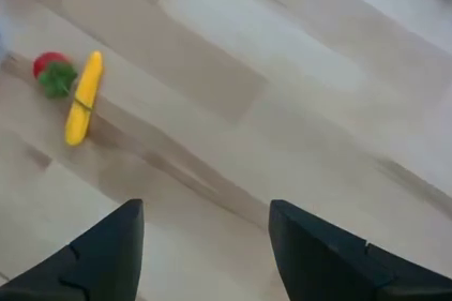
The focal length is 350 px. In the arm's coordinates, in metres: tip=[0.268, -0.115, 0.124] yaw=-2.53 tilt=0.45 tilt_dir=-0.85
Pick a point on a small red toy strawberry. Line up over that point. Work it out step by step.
Small red toy strawberry: at (54, 71)
Spot straight below the gripper: (209, 199)
Error right in the picture: about -0.102 m
Error up in the picture: about 0.085 m
Picture right, in the arm's axes = (cos(yaw), sin(yaw)) = (cos(-2.53), sin(-2.53)) = (-0.819, -0.574)
Picture up, in the arm's axes = (-sin(yaw), cos(yaw)) = (0.574, -0.819)
Move = error right * picture right + error up * picture up = -0.102 * (-0.819, -0.574) + 0.085 * (0.574, -0.819) = (0.132, -0.011) m
New position = tip + move = (0.268, -0.115) + (0.132, -0.011) = (0.400, -0.126) m
Length of the move = sqrt(0.132^2 + (-0.011)^2) = 0.132 m
Already lined up (within 0.02 m)? 0.132 >= 0.02, so no
